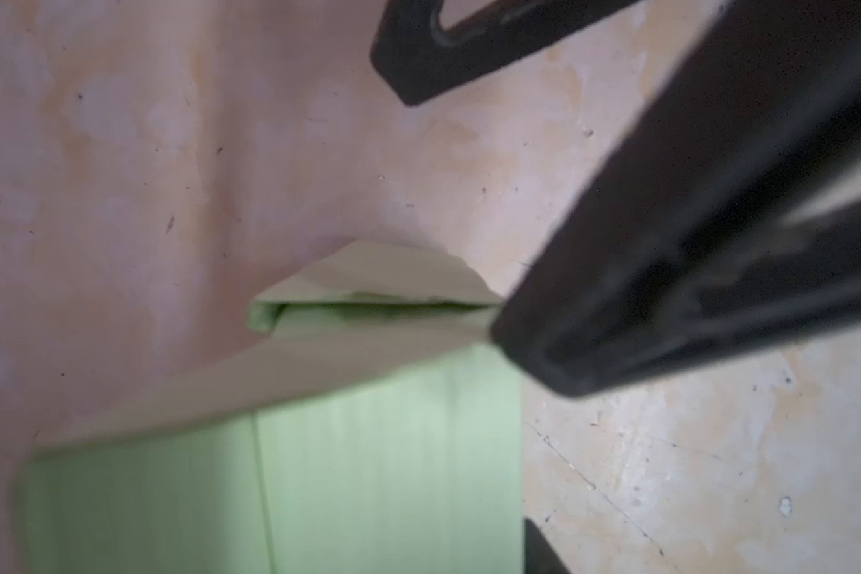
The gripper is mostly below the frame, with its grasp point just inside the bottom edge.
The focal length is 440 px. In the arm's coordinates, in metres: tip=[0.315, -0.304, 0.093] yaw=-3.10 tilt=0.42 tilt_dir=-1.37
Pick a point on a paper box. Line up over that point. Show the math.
Paper box: at (276, 542)
Where the gripper would land: (419, 418)
Error right in the picture ≈ -0.012 m
Error up in the picture ≈ 0.025 m (measured in the arm's xy plane; from this camera angle, the point appears below the landing spot)
Picture right, in the arm's axes = (cos(yaw), sin(yaw)) = (cos(-3.10), sin(-3.10)) = (-0.999, -0.042)
Picture up, in the arm's axes = (-sin(yaw), cos(yaw)) = (0.042, -0.999)
Move = error right · picture right + error up · picture up = -0.012 · (-0.999, -0.042) + 0.025 · (0.042, -0.999) = (0.013, -0.024) m
Target = tip + move = (0.315, -0.304) + (0.013, -0.024) = (0.328, -0.328) m
Length of the move = √(0.013² + (-0.024)²) = 0.027 m
Lined up before the move (within 0.02 m)? 0.027 ≥ 0.02, so no
